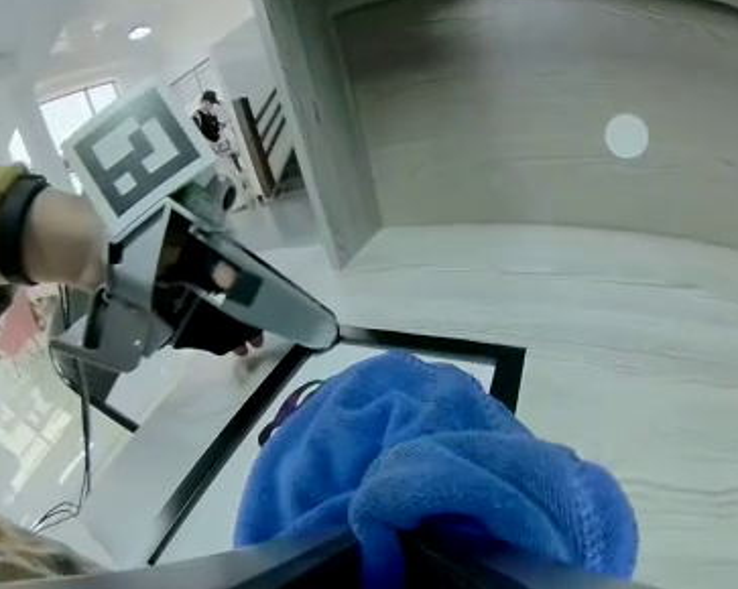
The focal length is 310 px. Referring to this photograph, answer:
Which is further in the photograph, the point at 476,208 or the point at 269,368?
the point at 476,208

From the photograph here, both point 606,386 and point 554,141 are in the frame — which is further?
point 554,141

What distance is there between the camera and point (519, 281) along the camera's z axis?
0.826ft

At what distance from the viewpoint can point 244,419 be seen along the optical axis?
0.177 metres

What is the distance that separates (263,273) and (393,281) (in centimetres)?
14.7

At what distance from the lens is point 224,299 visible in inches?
6.58

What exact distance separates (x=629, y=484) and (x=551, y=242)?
0.272 m

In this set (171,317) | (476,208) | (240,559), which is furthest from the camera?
(476,208)

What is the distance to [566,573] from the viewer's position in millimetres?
45

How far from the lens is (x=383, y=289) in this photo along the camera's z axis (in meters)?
0.286

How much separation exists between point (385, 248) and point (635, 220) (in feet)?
1.012

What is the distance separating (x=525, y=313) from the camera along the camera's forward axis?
0.694ft

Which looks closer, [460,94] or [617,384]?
[617,384]

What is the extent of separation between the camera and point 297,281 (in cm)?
34.8

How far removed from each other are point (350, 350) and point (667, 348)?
219mm

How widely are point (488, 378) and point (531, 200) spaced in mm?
284

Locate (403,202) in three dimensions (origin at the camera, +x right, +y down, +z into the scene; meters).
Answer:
(0.045, -0.125, 0.415)

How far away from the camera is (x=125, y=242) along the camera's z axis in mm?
134

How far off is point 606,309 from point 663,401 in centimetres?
9.0

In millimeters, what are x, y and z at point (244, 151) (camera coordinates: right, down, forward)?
(-1416, -1688, 3431)

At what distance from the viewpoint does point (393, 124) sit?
368 mm

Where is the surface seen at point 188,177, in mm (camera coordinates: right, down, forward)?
(-87, -60, 141)

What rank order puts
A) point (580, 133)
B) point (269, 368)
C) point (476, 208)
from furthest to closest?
point (476, 208), point (580, 133), point (269, 368)
